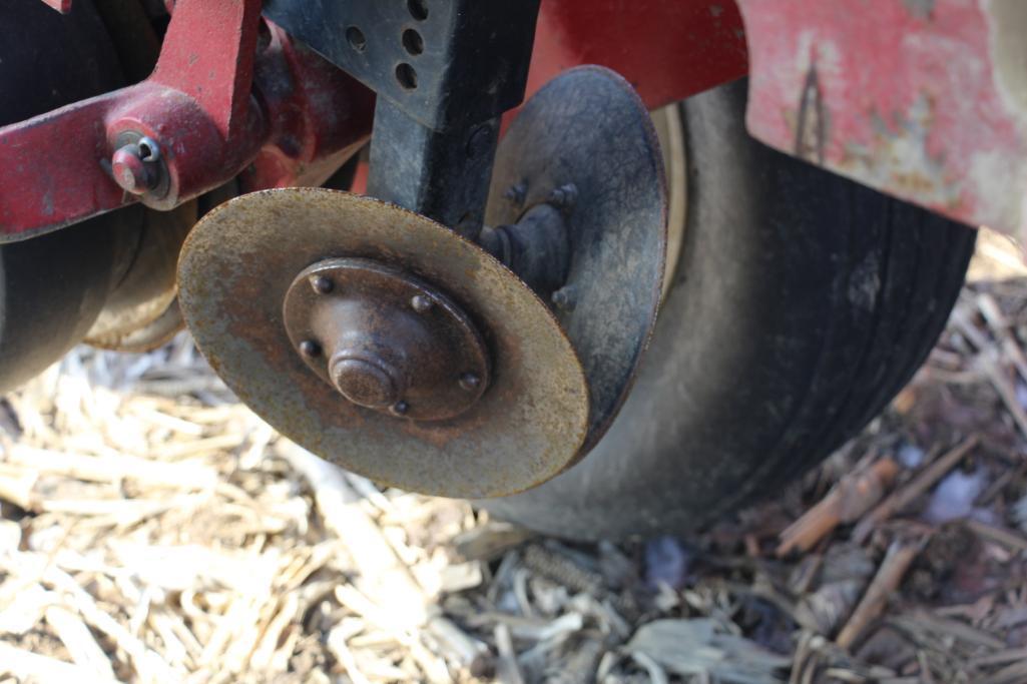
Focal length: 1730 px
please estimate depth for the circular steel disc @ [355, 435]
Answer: That's 89.8 centimeters.
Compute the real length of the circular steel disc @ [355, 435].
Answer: Estimated 21.5 centimeters.
